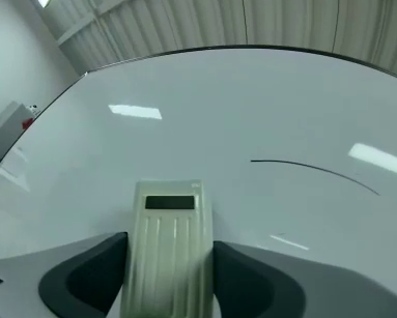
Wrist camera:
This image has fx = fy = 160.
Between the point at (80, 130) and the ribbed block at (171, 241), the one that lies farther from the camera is the point at (80, 130).
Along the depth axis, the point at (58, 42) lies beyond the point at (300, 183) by 131.8 centimeters.
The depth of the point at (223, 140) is 14.9 centimeters.
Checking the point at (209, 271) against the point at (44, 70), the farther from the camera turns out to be the point at (44, 70).
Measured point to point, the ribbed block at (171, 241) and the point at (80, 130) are 25.6 centimeters apart.
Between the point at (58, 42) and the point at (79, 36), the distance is 52.4 centimeters.
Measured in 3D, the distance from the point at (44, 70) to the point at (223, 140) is 274.4 centimeters.
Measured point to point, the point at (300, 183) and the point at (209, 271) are 9.0 centimeters apart.
